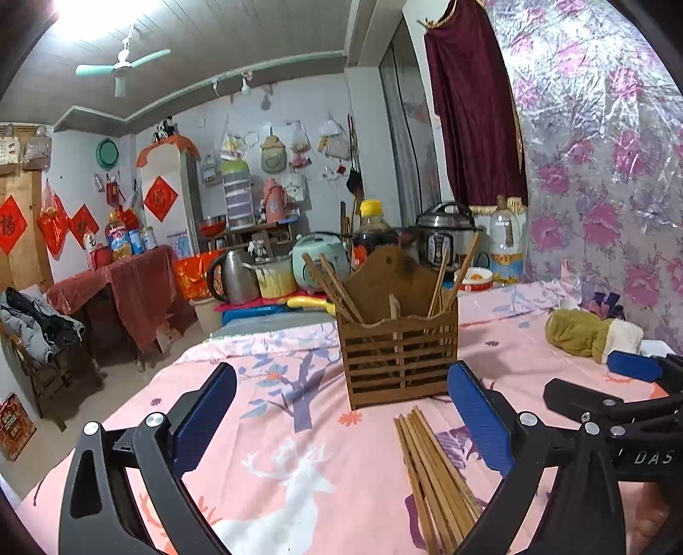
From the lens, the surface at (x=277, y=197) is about 200.4 cm away.
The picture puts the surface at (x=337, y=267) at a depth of 94.8 cm.
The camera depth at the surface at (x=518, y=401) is 25.1 cm.
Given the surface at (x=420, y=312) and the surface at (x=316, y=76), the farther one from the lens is the surface at (x=316, y=76).
